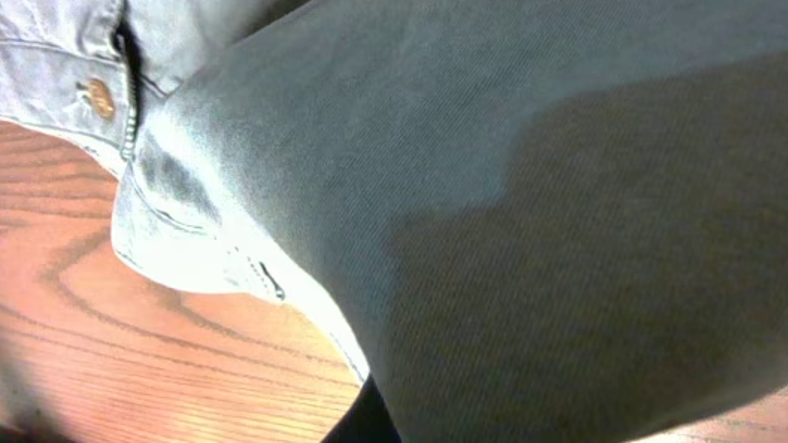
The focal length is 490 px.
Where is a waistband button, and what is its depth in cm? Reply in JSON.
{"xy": [99, 96], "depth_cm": 19.9}
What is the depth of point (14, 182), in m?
0.257
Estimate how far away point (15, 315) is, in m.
0.321
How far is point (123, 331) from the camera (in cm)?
27.7
